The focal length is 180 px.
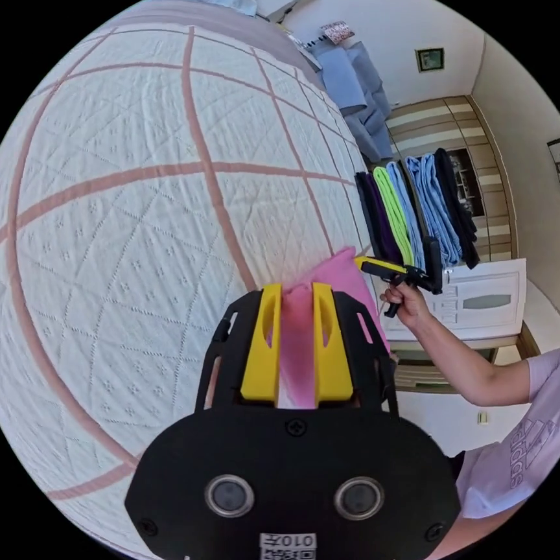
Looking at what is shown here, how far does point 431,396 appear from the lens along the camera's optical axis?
1.08 metres

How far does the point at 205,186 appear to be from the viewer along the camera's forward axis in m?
0.14

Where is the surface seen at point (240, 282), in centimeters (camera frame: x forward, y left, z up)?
(16.2, 3.5, -0.2)

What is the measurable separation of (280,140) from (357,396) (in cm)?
31.7

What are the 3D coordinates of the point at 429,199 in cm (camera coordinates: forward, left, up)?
(40.2, -44.3, 24.7)

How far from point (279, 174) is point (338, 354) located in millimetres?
232

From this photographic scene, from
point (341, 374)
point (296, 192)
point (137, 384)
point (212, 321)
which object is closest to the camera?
point (341, 374)

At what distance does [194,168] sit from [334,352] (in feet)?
0.58

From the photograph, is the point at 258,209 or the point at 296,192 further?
the point at 296,192

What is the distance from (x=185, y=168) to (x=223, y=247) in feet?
0.26

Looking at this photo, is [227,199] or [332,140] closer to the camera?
[227,199]

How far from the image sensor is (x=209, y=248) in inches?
5.62

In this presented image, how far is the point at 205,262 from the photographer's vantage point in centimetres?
13.9

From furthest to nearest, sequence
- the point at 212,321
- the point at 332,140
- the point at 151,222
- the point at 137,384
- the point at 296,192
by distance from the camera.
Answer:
the point at 332,140 → the point at 296,192 → the point at 212,321 → the point at 151,222 → the point at 137,384

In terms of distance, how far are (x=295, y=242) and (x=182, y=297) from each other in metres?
0.15

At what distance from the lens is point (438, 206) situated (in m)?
0.38

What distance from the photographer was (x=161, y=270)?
11.3cm

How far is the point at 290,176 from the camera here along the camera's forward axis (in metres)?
0.24

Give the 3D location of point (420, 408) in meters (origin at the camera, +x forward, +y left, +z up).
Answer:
(1.051, -1.241, -1.133)

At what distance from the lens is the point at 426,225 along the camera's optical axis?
1.440ft

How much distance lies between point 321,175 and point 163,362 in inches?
14.63

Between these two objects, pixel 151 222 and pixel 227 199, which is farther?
pixel 227 199

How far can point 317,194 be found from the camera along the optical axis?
29.2 centimetres
